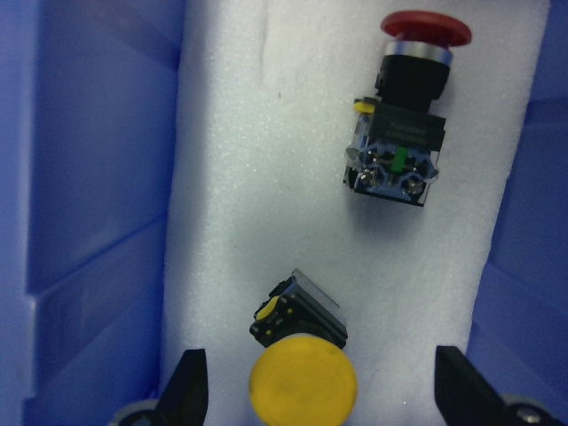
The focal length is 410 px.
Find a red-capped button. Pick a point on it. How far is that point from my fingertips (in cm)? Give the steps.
Where the fingertips would meet: pixel (318, 362), depth ~ 16.0 cm
Red-capped button: pixel (440, 30), depth ~ 17.0 cm
Ahead = object depth - fingertip depth = 17.0 - 16.0 = 1.0 cm
Right of the fingertips ~ 5.1 cm
Down from the fingertips ~ -13.4 cm
Total distance = sqrt(ahead**2 + right**2 + down**2) = sqrt(1.0**2 + 5.1**2 + (-13.4)**2) = 14.4 cm
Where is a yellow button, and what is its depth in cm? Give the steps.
Pixel: (303, 385)
Edge pixels: (249, 380), (356, 380)
Span in the image = 356 - 249 = 107 px
Actual span ~ 3.8 cm
Distance = focal length * actual span / span in the image = 410 * 3.8 / 107 = 14.6 cm
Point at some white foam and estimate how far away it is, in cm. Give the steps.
Pixel: (275, 71)
Edge pixels: (172, 197), (494, 222)
Span in the image = sqrt((494 - 172)**2 + (222 - 197)**2) = 323 px
Actual span ~ 16.6 cm
Distance = focal length * actual span / span in the image = 410 * 16.6 / 323 = 21.1 cm
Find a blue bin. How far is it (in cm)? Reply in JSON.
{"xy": [90, 67], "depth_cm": 12.5}
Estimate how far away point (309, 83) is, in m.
0.201
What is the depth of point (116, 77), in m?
0.143
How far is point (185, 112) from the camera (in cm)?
20.3
